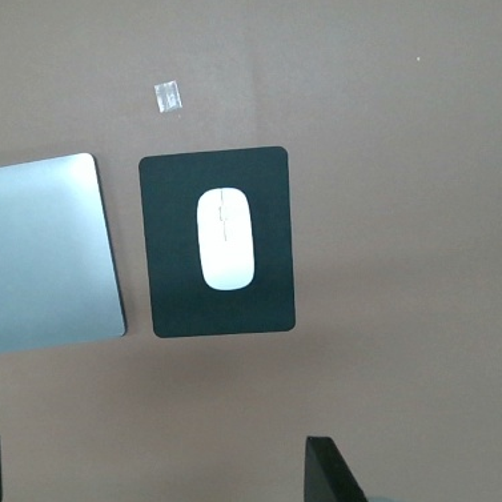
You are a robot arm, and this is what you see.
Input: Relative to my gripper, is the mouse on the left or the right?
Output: right
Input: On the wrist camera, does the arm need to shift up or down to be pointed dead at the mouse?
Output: up
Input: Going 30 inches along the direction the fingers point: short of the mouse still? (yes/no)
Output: no
